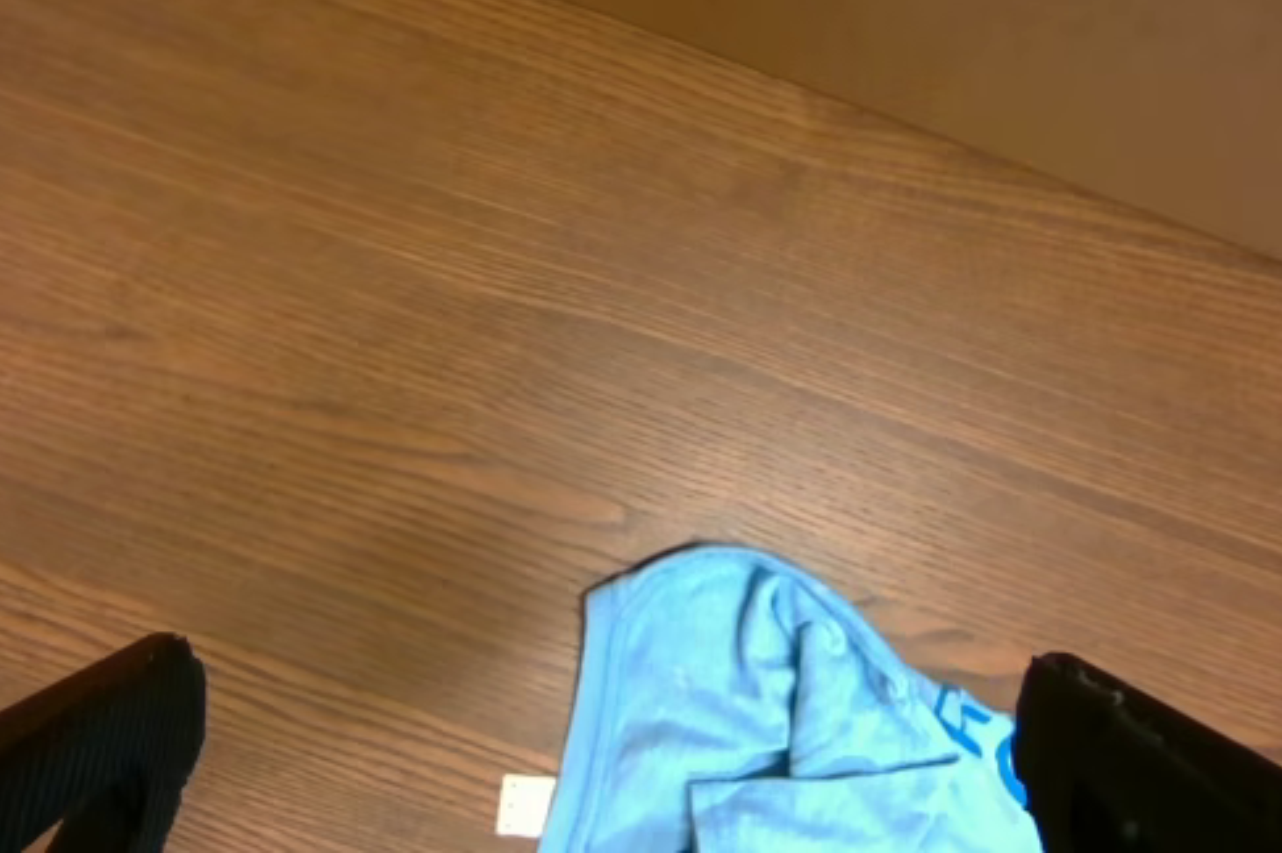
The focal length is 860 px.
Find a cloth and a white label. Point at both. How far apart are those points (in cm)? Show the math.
Cloth: at (764, 738), depth: about 41.2 cm
White label: at (525, 791), depth: about 39.9 cm
Offset across the image: about 11.6 cm
Depth offset = 41.2 - 39.9 = 1.3 cm
Total distance = sqrt(offset across the image^2 + depth offset^2) = sqrt(11.6^2 + 1.3^2) = 11.7 cm
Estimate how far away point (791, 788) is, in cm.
40.3
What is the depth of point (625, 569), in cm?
42.3
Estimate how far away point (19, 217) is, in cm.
43.0
